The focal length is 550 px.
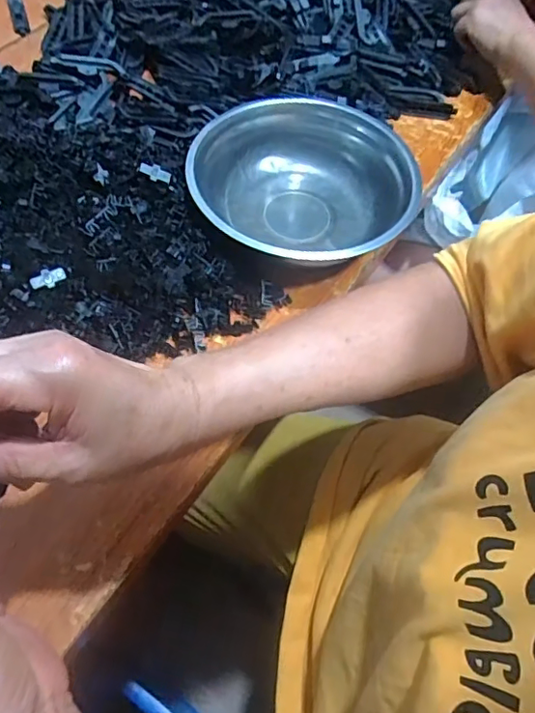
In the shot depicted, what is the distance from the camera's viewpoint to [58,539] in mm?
370

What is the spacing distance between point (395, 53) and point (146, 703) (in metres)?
0.776

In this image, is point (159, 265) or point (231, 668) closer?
point (159, 265)

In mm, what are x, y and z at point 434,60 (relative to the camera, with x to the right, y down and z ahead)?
(202, -359, 668)

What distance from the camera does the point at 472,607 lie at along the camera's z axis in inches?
9.75

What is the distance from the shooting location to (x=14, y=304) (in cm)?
41.1

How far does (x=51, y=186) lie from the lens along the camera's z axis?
0.458 m

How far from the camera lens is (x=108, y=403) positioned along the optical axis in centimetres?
25.4

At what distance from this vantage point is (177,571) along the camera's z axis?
908mm

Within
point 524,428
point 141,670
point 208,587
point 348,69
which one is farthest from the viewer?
point 208,587

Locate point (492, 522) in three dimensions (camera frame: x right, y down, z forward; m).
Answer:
(0.107, 0.079, 0.263)

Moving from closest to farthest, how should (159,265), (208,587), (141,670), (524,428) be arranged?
1. (524,428)
2. (159,265)
3. (141,670)
4. (208,587)

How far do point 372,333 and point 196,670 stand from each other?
2.446ft

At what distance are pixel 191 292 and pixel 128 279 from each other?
0.168ft

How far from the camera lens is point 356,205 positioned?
547 mm

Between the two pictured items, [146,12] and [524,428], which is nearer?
[524,428]

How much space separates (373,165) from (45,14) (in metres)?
0.471

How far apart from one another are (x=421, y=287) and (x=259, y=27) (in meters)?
0.460

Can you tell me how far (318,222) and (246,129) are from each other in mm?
115

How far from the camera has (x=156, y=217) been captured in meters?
0.471

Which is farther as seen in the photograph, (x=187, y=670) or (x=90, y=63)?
(x=187, y=670)

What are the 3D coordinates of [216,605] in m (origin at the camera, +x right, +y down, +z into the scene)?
(-0.083, 0.409, 0.908)

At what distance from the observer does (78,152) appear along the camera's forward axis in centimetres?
48.3
